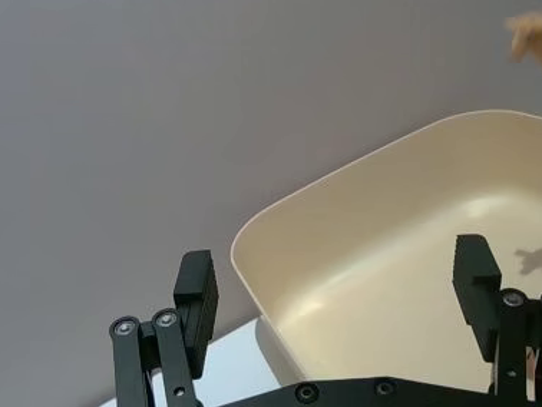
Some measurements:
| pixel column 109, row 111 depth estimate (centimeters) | 35.2 |
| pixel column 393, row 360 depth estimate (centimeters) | 35.1 |
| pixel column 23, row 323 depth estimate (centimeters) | 38.0 |
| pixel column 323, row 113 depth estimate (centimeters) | 41.1 |
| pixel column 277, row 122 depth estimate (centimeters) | 39.9 |
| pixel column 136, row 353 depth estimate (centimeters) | 15.6 |
